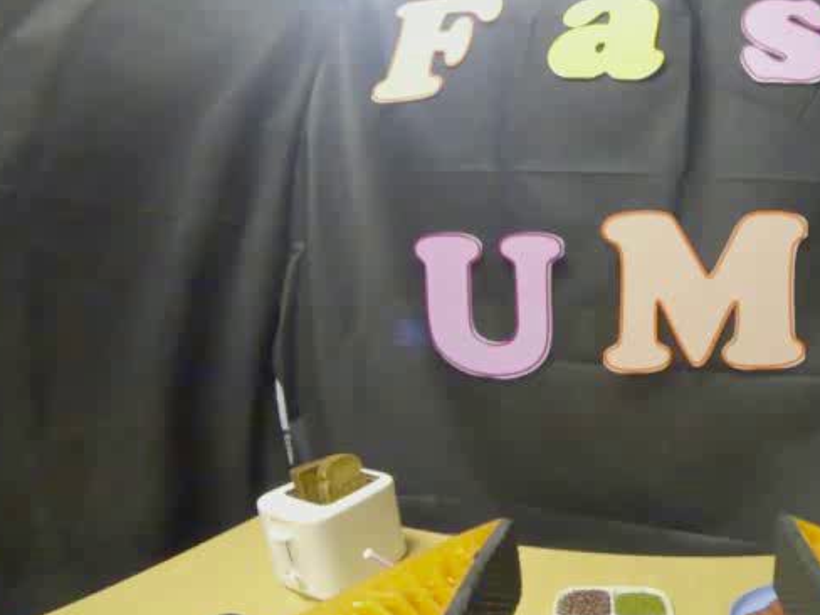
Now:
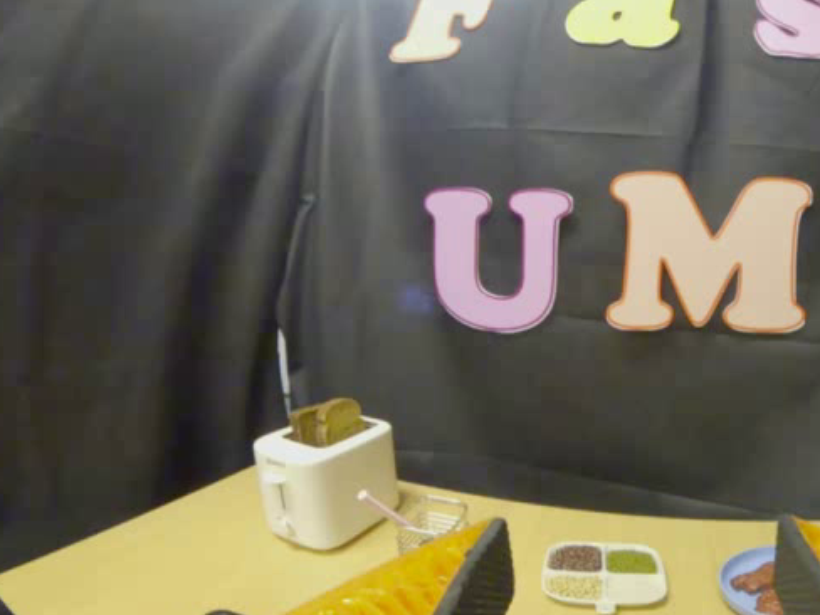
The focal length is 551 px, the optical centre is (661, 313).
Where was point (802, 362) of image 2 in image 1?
[804, 395]
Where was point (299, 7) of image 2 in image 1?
[278, 47]
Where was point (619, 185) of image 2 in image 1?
[610, 226]
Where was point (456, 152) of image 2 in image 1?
[443, 195]
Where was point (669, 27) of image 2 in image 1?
[654, 57]
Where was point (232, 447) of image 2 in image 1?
[237, 500]
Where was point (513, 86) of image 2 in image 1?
[498, 125]
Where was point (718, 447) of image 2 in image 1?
[724, 485]
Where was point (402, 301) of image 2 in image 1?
[398, 351]
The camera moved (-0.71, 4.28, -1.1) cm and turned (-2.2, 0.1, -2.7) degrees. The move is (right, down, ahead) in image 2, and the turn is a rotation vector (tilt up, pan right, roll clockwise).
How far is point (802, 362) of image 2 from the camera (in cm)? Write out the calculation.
Match in image 1: (804, 395)
Lens distortion: too large to triangulate
Depth by eye ≈ 91.1 cm
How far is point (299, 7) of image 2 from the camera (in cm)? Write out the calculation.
Match in image 1: (278, 47)
Lens distortion: too large to triangulate
Depth by eye ≈ 90.7 cm
